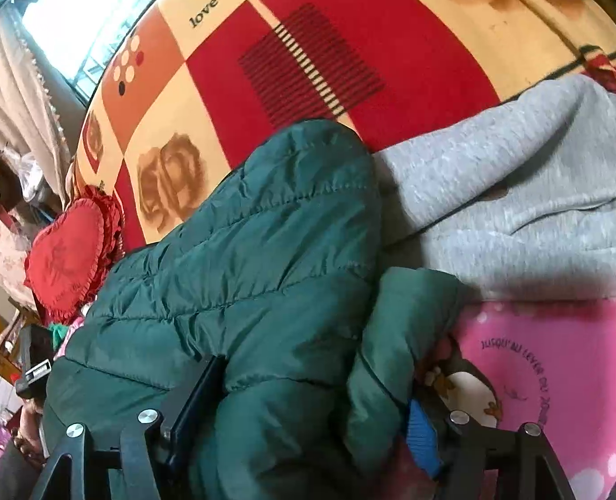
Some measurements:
Estimate the camera's range to point 265,190. Round it.
around 14cm
Camera distance of point 161,164? Round it.
around 37cm
Find the distance between point 447,284 and the camera. Round it.
around 10cm
Check: point 376,384 nearer than 10cm to camera?
yes
Find the difference in distance from the camera, point 162,181 versus point 504,386. Round it.
around 30cm
Find the depth of point 479,149. Round it.
around 13cm
Quick check: how far is point 161,164 from point 162,181? Round it.
around 3cm
